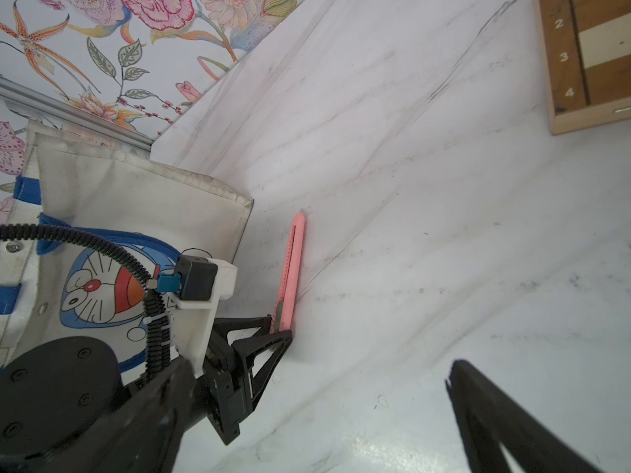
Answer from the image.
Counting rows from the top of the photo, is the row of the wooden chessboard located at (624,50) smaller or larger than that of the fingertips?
smaller
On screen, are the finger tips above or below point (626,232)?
below
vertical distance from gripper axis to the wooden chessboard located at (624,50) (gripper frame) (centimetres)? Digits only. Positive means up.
10.6
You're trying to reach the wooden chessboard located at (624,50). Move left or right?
right
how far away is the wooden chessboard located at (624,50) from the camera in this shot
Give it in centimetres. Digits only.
16.2
